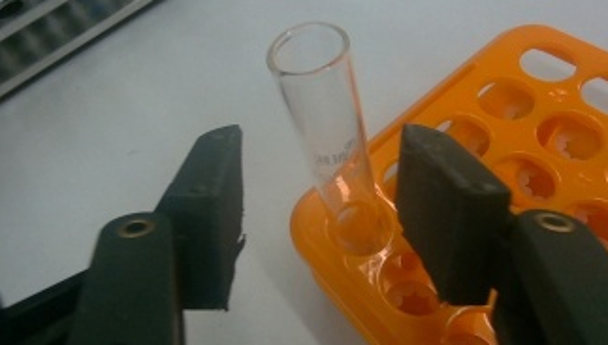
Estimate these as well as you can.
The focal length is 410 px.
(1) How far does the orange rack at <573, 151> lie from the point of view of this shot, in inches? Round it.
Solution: 5 in
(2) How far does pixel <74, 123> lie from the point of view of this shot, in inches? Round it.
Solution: 10 in
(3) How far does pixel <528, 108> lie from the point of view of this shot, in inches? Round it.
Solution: 5 in
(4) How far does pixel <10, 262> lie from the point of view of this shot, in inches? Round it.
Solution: 8 in
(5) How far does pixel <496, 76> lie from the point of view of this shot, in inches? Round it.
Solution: 6 in
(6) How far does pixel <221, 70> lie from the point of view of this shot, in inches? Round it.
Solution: 10 in
